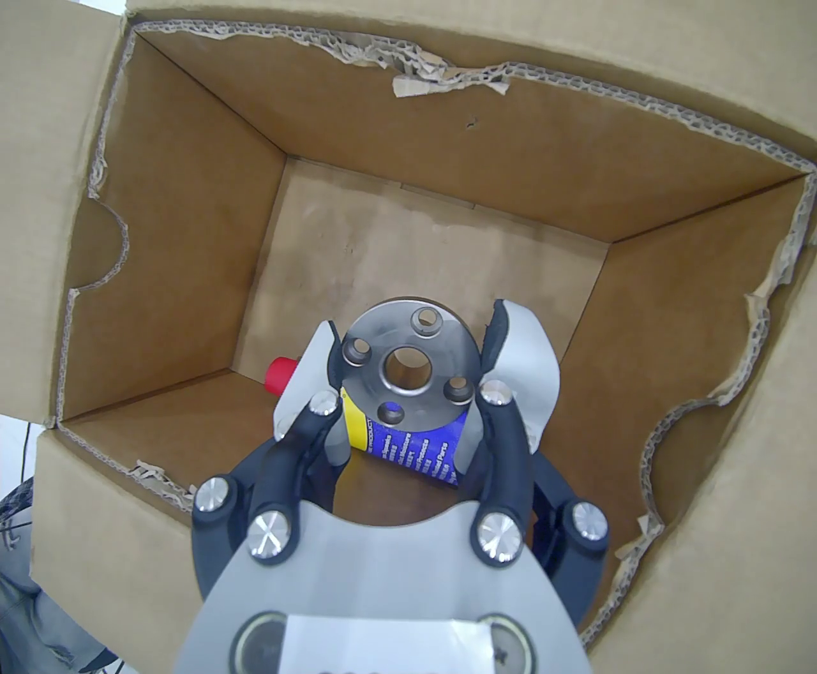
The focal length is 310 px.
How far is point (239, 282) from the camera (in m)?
0.273
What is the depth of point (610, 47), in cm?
9.1
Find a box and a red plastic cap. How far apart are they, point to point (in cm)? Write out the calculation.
Box: pixel (214, 183), depth ≈ 21.3 cm
Red plastic cap: pixel (279, 373), depth ≈ 24.4 cm
Gap across the image ≈ 14.4 cm
Depth gap = 24.4 − 21.3 = 3.1 cm
Total distance = √(gap across the image² + depth gap²) = √(14.4² + 3.1²) = 14.7 cm
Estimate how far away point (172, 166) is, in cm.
18.0
